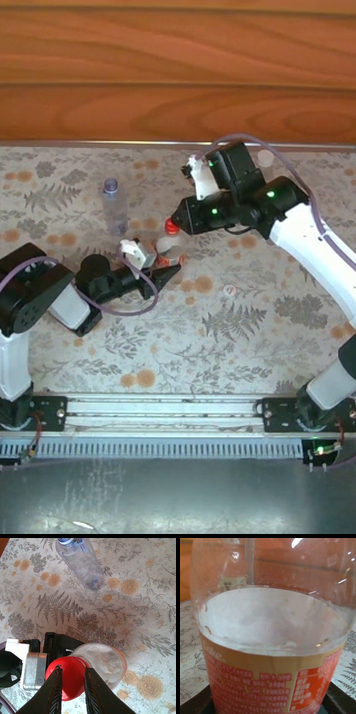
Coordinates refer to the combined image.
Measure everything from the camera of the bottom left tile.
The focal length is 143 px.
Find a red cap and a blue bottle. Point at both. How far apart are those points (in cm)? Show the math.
Red cap: at (69, 683), depth ≈ 9.9 cm
Blue bottle: at (80, 560), depth ≈ 24.9 cm
Difference in the image plane ≈ 15.8 cm
Depth difference = 24.9 - 9.9 = 15.0 cm
Straight-line distance = sqrt(difference in the image plane^2 + depth difference^2) = sqrt(15.8^2 + 15.0^2) = 21.8 cm
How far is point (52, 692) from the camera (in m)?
0.063
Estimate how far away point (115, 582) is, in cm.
34.7
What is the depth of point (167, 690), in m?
0.270
